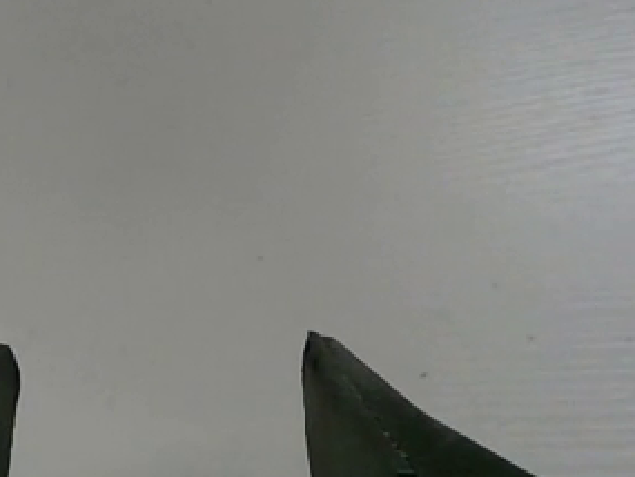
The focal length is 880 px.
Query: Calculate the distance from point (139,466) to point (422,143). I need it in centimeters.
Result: 15.7cm.
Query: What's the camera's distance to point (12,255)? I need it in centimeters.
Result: 33.9cm.
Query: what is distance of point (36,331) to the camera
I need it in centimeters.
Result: 33.5cm.
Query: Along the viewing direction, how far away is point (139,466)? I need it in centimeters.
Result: 32.5cm.
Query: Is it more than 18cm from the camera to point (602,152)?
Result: Yep.
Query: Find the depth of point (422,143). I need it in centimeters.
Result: 31.6cm.
